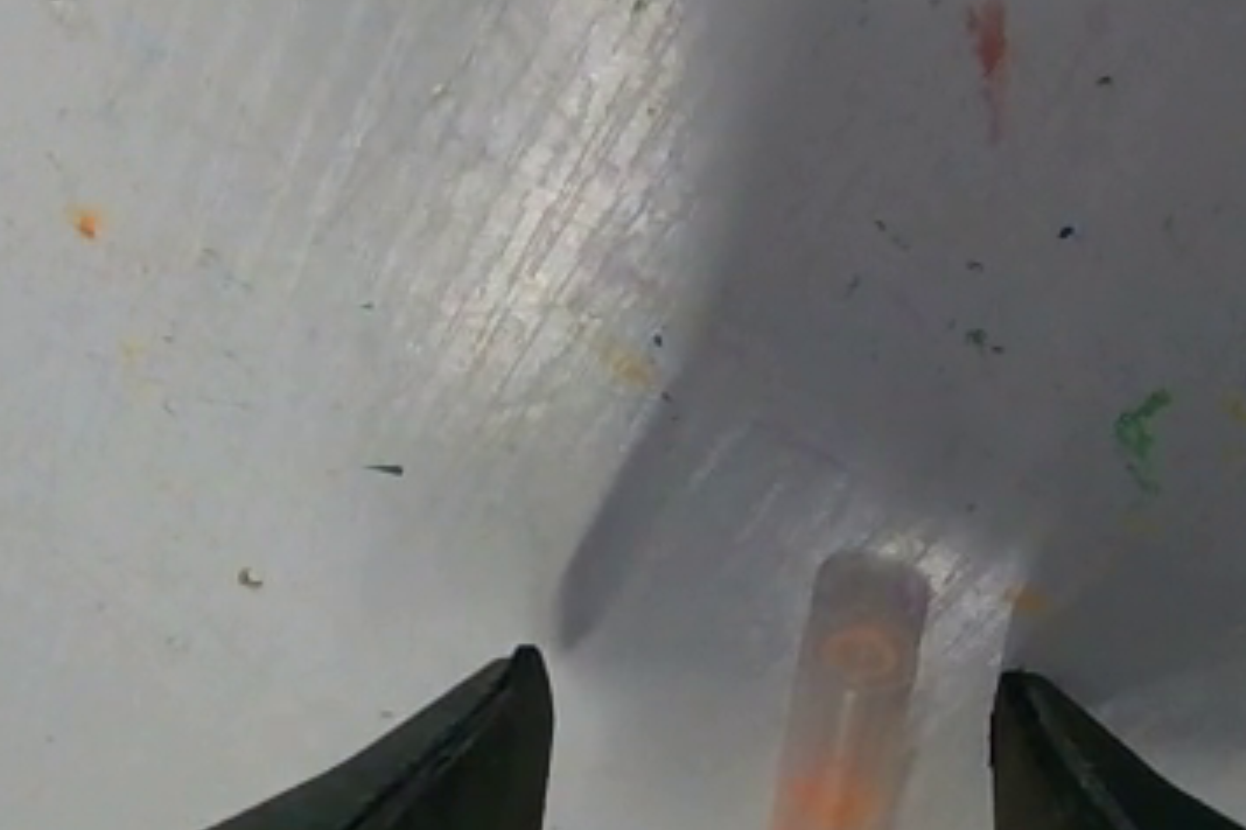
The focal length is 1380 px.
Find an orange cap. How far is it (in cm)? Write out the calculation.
Pixel: (838, 747)
Opposite edges: (784, 734), (904, 756)
Apparent span = sqrt((904 - 784)^2 + (756 - 734)^2) = 122 px
Actual span ≈ 1.4 cm
Depth = focal length * actual span / apparent span = 1380 * 1.4 / 122 = 15.8 cm
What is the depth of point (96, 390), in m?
0.150
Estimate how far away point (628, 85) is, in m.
0.124
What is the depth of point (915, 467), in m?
0.139
